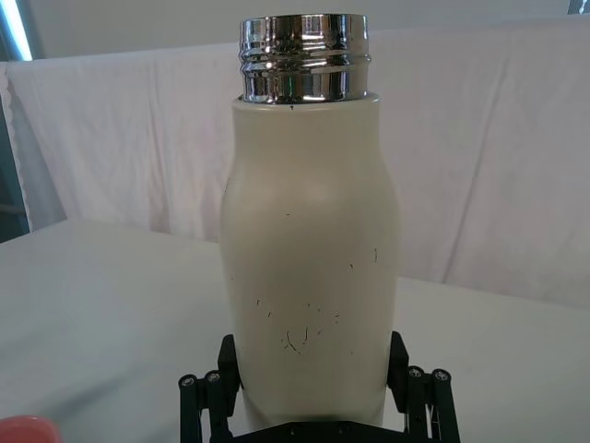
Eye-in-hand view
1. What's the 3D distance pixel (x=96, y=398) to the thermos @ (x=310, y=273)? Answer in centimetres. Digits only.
30.2
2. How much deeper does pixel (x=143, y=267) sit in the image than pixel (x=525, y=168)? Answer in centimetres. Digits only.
11.7
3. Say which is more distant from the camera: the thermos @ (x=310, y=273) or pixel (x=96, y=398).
pixel (x=96, y=398)
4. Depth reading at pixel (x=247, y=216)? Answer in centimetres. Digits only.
11.3
